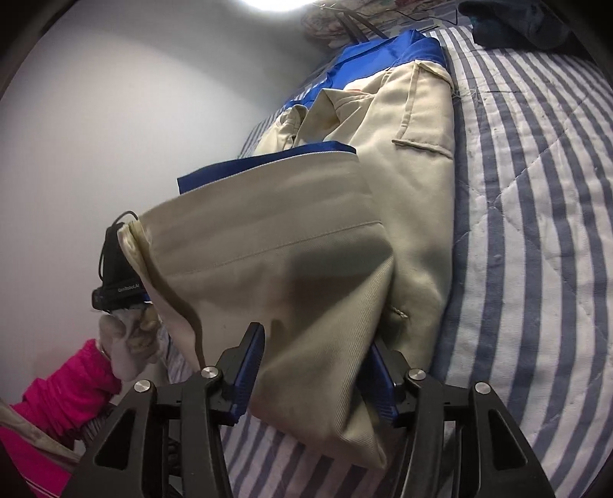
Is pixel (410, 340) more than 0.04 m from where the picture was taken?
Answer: yes
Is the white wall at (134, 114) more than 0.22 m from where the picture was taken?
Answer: yes
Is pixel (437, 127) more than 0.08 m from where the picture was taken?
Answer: yes
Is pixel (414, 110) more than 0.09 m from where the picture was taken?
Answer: yes
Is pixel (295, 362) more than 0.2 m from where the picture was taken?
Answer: no
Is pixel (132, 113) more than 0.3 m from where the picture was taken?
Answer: yes
